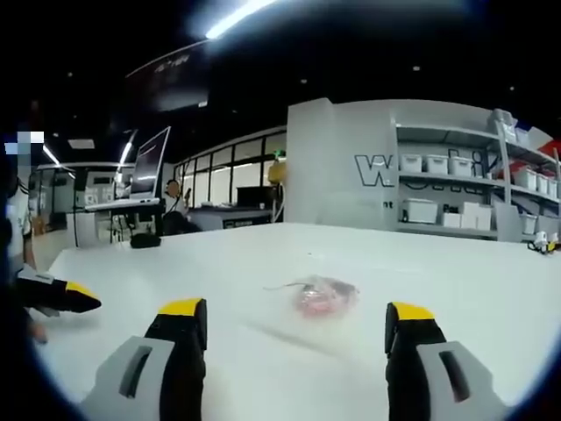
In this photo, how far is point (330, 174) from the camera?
2.618 m

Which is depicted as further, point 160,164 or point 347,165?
point 347,165

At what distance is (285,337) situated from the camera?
0.501ft

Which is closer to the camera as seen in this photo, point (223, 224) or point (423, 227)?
point (423, 227)

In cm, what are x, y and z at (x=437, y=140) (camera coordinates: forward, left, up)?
(170.3, -191.1, 102.3)

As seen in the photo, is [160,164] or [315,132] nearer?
[160,164]

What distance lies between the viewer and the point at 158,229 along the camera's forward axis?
1.979 feet

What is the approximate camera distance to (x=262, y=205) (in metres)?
2.759

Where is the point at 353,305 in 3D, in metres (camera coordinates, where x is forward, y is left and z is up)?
(0.211, -0.080, -0.111)

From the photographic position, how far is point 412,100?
1.915 m

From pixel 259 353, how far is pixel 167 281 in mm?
206

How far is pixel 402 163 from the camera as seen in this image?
5.856 ft

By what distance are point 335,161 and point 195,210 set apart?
2145mm

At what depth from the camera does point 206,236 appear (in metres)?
0.622

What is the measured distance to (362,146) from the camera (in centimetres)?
241.2

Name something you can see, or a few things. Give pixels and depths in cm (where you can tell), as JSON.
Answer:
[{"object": "small clear resealable bag", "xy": [320, 297]}, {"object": "white table", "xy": [456, 281]}, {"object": "monitor", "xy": [149, 167], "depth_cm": 48.8}]

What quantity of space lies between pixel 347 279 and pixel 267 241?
0.342m

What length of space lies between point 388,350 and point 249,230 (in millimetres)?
767
